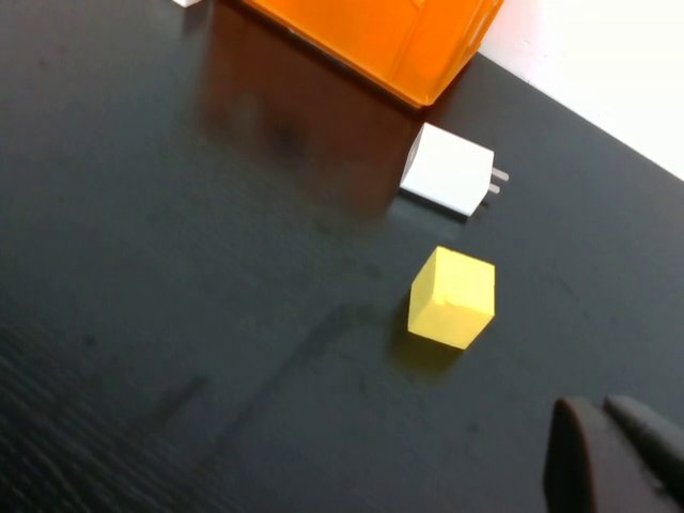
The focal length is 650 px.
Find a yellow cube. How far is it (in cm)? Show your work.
Position in the image: (451, 296)
Edges: (438, 342), (467, 255)
Size in pixels = √((467 − 438)² + (342 − 255)²) = 92 px
Physical size ≈ 5.1 cm
Distance = focal length × physical size / size in pixels = 650 × 5.1 / 92 = 36.0 cm
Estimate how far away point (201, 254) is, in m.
0.345
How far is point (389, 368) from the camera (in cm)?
34.2
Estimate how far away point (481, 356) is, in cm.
36.9
